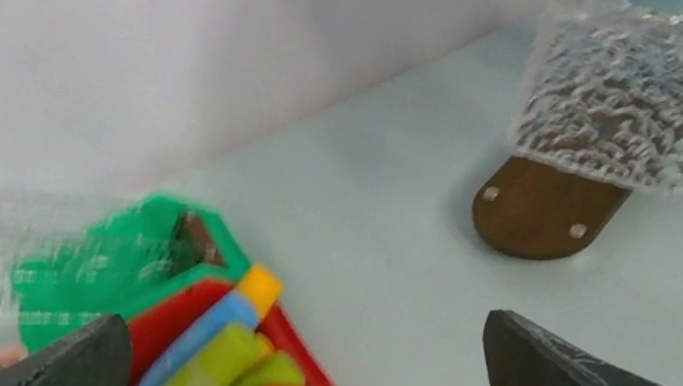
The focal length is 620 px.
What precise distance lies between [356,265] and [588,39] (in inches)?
12.68

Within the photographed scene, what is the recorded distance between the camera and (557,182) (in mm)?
526

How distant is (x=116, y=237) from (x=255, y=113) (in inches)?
10.68

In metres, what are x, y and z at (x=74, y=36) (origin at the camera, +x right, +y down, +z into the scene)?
(-0.246, -0.143, 0.572)

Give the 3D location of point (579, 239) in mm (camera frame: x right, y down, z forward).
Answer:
(180, 36, 479)

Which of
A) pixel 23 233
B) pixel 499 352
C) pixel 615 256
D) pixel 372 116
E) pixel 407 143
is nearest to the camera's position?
pixel 499 352

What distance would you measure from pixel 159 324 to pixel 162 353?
21 millimetres

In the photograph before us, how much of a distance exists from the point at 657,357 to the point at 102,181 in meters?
0.539

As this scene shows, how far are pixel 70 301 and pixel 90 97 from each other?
232 mm

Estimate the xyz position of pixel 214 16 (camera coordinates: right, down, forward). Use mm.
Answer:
(-125, -172, 621)

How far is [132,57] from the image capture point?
605 mm

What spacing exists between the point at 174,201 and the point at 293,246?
113 mm

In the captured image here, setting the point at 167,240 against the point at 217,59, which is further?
the point at 217,59

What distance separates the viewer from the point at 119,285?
1.539 feet

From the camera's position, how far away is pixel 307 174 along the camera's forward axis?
0.640 m

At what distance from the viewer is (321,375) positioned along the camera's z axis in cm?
41.8

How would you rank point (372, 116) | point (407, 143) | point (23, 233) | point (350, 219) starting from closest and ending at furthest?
point (23, 233) < point (350, 219) < point (407, 143) < point (372, 116)

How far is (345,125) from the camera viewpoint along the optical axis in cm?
69.1

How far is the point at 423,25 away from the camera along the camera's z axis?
0.735m

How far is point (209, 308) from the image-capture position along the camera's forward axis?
1.462 ft

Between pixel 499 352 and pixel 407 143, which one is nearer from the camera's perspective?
pixel 499 352

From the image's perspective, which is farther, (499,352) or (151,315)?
(151,315)

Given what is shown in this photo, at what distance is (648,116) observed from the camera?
28.2cm
